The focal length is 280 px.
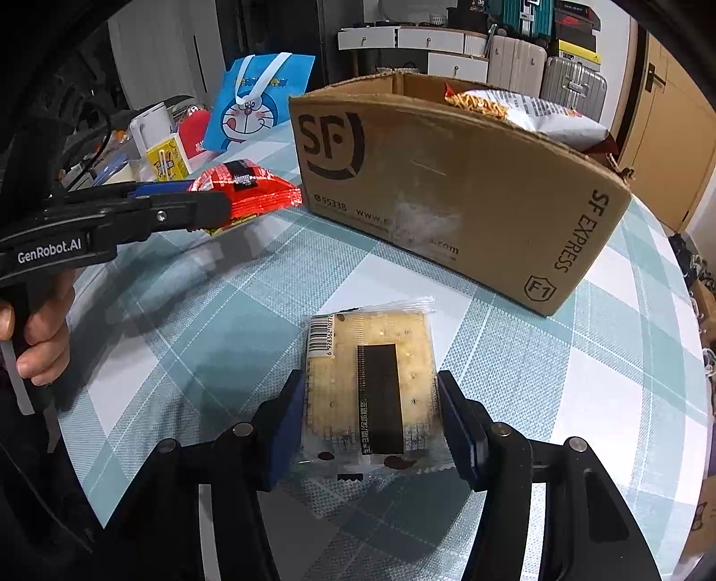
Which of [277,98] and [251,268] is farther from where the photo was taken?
[277,98]

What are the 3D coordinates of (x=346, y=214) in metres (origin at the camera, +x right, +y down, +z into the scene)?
(-0.020, -0.077, 0.211)

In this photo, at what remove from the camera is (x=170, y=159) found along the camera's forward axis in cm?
38.8

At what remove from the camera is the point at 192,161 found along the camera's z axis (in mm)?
613

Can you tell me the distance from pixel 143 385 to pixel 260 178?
15.8 cm

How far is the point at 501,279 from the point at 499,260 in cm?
1.7

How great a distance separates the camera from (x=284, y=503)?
108mm

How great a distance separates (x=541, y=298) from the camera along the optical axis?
0.515 feet

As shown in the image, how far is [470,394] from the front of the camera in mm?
140

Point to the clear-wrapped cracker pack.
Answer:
[371,393]

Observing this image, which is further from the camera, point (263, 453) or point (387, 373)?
point (387, 373)

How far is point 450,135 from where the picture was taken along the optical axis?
11.6 centimetres

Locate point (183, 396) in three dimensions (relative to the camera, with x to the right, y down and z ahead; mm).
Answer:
(-119, 55, 138)

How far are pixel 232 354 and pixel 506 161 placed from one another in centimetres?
19.0

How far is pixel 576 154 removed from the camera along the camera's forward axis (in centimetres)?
8.4

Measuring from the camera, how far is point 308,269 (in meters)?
0.195

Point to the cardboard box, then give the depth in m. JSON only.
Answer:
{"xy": [469, 188], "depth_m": 0.134}

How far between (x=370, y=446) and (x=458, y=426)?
0.040 m
